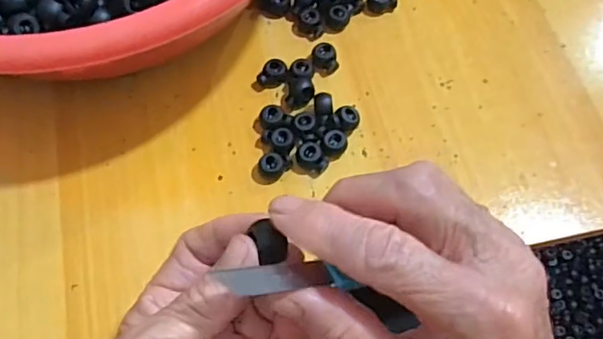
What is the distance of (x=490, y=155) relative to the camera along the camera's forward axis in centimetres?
37.2

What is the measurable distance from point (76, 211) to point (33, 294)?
0.186 ft

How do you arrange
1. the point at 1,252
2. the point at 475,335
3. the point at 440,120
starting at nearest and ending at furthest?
1. the point at 475,335
2. the point at 1,252
3. the point at 440,120

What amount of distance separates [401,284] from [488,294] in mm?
28

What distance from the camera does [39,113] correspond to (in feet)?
1.235

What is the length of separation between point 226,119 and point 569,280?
655mm

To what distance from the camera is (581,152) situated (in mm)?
373

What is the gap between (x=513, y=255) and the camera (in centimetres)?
19.5

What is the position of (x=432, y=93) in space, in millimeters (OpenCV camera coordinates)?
(92, -54, 392)

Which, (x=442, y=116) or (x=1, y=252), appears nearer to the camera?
(x=1, y=252)

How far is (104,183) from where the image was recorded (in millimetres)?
359

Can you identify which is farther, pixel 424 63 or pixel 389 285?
pixel 424 63

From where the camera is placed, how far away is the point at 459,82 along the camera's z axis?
15.60 inches

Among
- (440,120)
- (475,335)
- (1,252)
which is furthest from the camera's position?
(440,120)

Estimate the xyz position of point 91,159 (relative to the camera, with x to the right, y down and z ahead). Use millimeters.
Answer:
(-142, -7, 365)

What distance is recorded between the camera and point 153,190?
1.183 ft

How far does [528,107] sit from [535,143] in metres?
0.028

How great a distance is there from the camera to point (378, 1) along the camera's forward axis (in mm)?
414

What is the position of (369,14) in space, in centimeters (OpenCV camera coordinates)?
(5.1, -11.8, 41.9)

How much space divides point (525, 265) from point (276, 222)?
0.088 metres

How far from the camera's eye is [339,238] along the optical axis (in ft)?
0.613

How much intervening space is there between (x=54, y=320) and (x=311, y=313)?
0.657 feet
